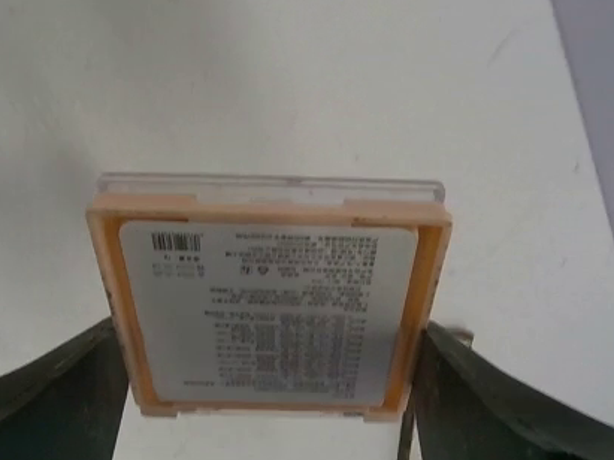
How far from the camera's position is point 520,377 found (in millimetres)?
501

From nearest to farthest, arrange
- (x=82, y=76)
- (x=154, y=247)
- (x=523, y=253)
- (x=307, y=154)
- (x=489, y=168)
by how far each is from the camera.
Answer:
1. (x=154, y=247)
2. (x=82, y=76)
3. (x=307, y=154)
4. (x=489, y=168)
5. (x=523, y=253)

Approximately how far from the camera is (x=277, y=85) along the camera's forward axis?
348 mm

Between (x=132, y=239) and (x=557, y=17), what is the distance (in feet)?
1.493

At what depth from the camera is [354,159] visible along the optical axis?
38.3 cm

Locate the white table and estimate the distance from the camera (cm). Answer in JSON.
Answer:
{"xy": [44, 76], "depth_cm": 28.5}

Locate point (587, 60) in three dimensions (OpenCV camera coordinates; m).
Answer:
(0.221, -0.133, 0.469)

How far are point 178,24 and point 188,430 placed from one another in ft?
0.763

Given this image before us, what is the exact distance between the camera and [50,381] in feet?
0.312

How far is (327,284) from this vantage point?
12.0cm

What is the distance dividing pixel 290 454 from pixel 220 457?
52 mm

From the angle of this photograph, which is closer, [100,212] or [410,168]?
[100,212]

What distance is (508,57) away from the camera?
44.1 cm

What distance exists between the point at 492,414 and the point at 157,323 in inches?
2.84

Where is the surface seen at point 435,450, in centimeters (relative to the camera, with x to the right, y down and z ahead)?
(2.7, 4.6, 12.0)

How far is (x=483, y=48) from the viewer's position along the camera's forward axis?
0.427 meters

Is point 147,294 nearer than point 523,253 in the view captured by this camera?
Yes

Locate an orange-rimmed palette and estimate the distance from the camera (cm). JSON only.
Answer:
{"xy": [268, 302], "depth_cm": 12.3}

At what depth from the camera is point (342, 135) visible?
1.234ft
